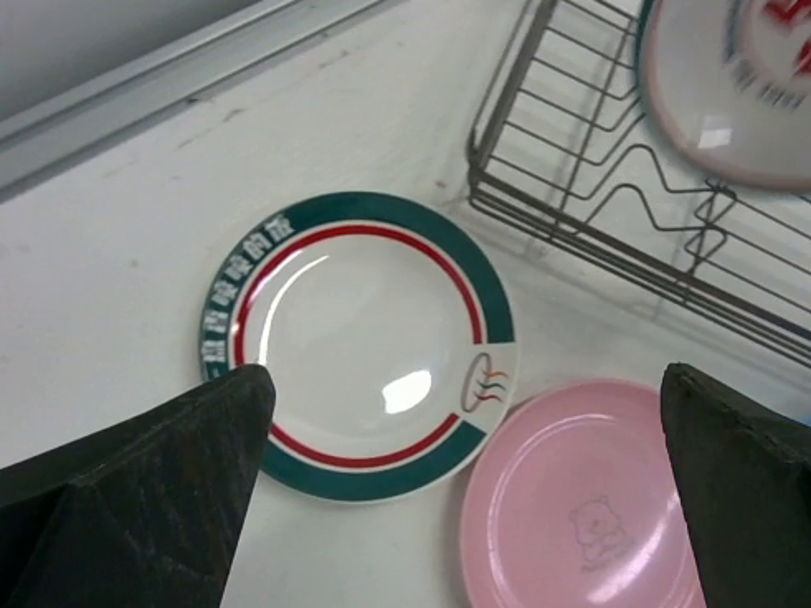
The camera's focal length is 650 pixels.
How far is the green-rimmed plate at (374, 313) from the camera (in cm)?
40.8
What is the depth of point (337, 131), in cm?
44.9
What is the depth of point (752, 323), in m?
0.485
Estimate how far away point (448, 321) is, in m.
0.438
